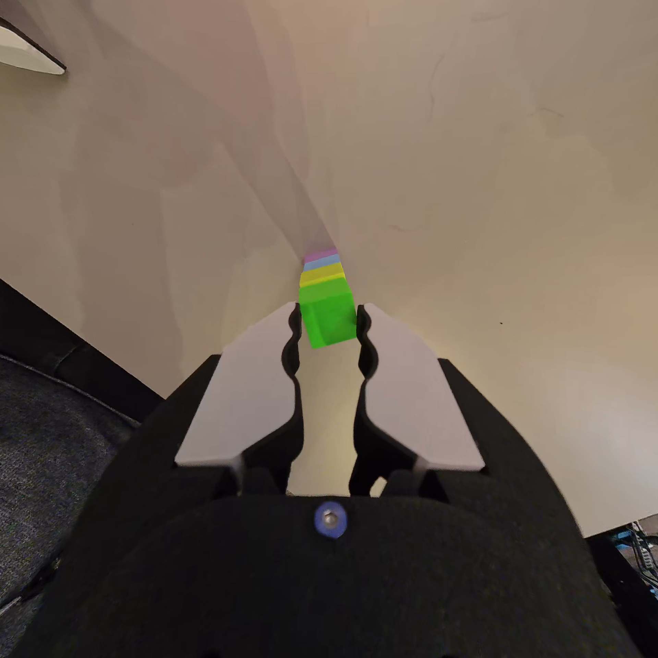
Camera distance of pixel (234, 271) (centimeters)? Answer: 22 centimeters
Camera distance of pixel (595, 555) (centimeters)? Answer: 126 centimeters
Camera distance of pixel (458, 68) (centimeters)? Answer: 17 centimeters
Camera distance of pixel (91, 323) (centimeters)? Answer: 24 centimeters
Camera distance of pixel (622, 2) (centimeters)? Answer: 16 centimeters
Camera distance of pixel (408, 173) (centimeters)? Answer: 19 centimeters
